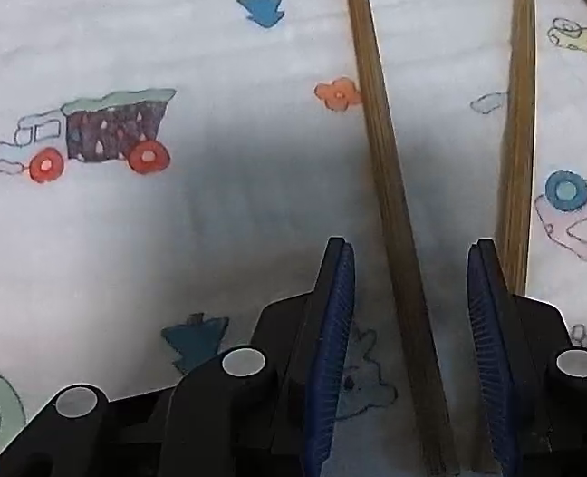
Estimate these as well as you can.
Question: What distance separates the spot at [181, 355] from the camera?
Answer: Approximately 0.124 metres

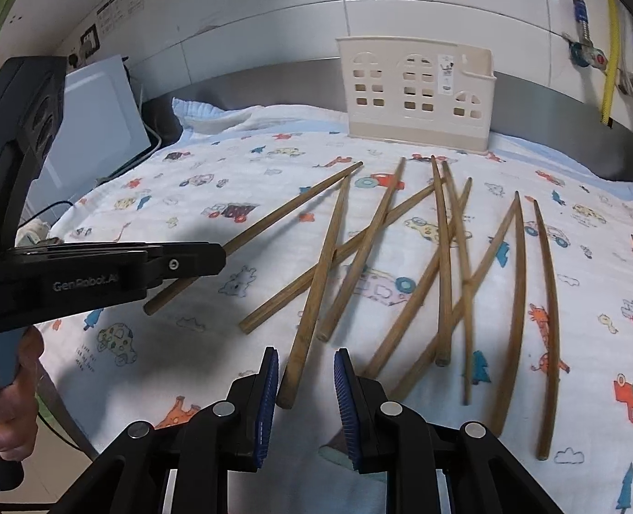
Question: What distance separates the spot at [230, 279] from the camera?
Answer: Approximately 0.182 metres

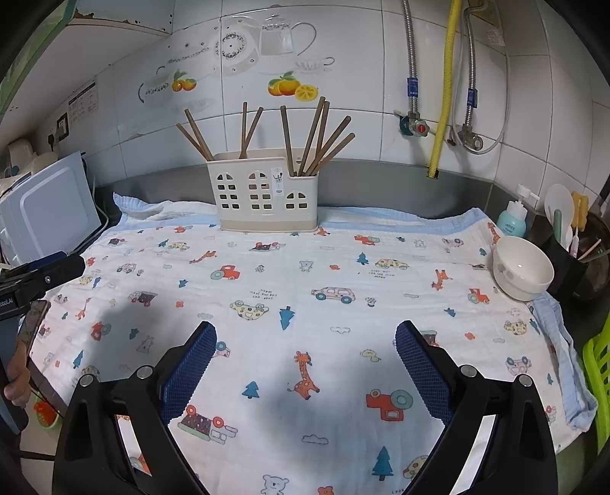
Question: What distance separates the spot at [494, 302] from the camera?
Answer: Approximately 0.266 metres

